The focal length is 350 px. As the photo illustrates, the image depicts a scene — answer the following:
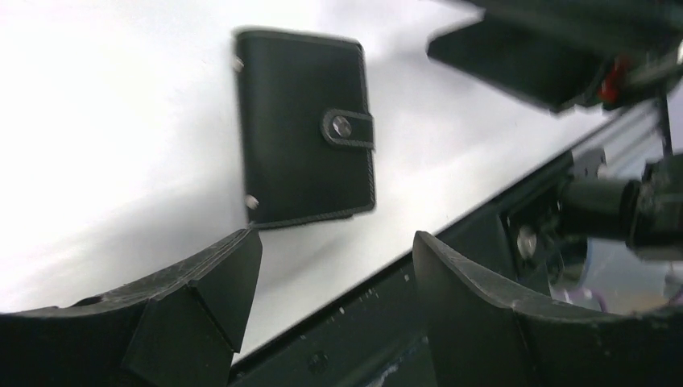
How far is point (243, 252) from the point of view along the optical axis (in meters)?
0.127

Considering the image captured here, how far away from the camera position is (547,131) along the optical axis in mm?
352

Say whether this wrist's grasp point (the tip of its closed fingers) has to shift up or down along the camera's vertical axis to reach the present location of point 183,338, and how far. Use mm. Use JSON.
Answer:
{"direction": "down", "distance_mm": 17}

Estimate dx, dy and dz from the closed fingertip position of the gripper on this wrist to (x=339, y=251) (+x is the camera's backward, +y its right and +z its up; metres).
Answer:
(-0.076, 0.000, -0.018)

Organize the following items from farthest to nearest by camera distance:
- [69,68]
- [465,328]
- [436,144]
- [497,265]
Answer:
[497,265] > [436,144] > [69,68] > [465,328]

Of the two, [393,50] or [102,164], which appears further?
[393,50]

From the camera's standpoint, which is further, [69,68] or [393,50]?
[393,50]

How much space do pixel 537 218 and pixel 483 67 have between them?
200mm

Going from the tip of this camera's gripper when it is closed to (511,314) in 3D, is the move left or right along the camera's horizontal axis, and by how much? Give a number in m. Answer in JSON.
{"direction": "right", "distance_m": 0.034}

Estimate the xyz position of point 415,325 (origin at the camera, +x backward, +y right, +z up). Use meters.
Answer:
(-0.261, 0.052, -0.096)

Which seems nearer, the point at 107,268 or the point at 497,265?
the point at 107,268

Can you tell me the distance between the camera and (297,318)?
212 millimetres

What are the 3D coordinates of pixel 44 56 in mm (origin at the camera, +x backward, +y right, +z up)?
(-145, -127, 59)

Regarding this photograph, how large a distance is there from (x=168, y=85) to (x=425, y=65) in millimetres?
176

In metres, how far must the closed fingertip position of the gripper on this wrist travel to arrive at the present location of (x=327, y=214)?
0.051

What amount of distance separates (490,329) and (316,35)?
195 mm

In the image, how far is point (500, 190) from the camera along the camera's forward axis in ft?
1.031

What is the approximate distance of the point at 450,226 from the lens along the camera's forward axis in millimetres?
282

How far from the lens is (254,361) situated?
20.0cm

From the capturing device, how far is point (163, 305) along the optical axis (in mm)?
74

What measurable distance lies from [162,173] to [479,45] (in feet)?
0.588

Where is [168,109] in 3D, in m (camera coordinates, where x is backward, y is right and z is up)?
(-0.171, -0.087, 0.043)

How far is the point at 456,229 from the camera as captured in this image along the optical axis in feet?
0.931

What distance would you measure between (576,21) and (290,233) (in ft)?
0.536

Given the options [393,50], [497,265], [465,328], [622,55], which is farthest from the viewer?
[497,265]

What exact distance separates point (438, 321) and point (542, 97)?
14.5 centimetres

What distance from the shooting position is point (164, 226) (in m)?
0.172
